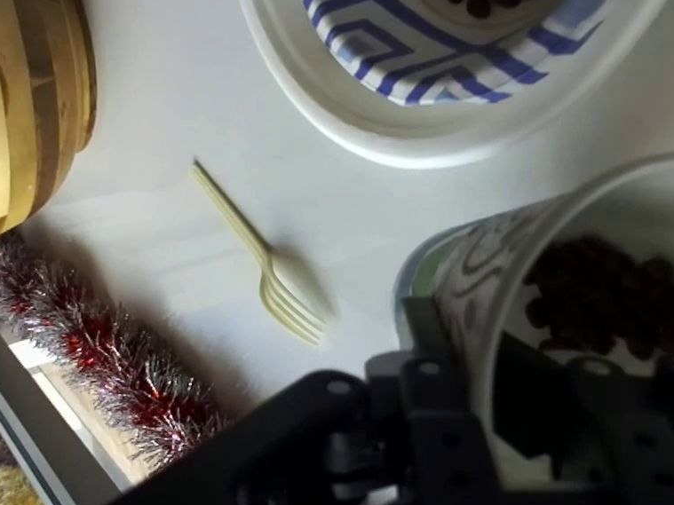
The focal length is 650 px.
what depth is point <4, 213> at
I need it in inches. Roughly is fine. 19 inches.
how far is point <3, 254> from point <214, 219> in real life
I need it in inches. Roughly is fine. Around 18 inches, point to point.
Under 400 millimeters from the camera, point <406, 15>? yep
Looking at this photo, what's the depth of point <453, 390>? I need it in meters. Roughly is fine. The depth is 0.12 meters.
